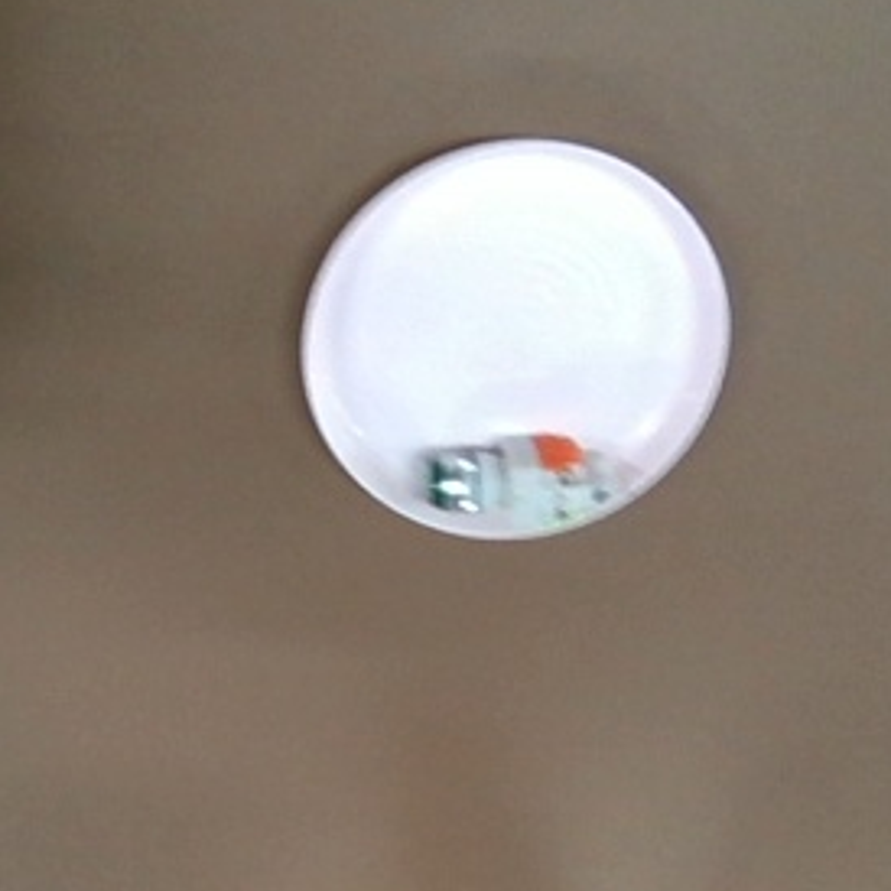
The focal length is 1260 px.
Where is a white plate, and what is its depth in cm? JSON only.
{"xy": [525, 284], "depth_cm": 55.0}
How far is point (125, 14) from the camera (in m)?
0.503
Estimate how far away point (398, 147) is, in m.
0.527
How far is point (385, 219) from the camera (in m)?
0.532
